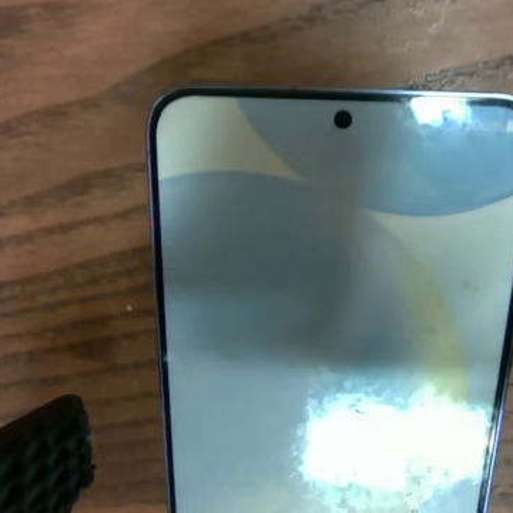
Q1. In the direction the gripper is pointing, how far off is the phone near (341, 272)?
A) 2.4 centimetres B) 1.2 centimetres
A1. B

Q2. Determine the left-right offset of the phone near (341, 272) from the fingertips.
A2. 0.7 centimetres to the right.

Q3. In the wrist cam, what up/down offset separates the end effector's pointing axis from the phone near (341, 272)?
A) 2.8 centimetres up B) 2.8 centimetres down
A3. A

